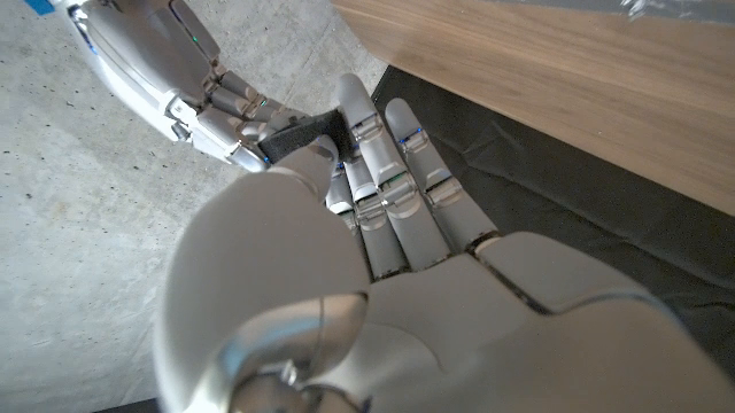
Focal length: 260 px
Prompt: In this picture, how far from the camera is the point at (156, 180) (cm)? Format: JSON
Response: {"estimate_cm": 66.6}

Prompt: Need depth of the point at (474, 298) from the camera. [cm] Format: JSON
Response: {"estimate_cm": 6.0}

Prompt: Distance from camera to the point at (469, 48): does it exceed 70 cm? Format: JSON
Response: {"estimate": false}

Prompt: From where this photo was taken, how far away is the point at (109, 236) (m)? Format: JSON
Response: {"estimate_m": 0.675}

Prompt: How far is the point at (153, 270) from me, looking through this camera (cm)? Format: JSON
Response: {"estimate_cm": 79.4}

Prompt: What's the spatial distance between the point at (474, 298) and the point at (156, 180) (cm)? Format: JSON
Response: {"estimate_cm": 83.2}

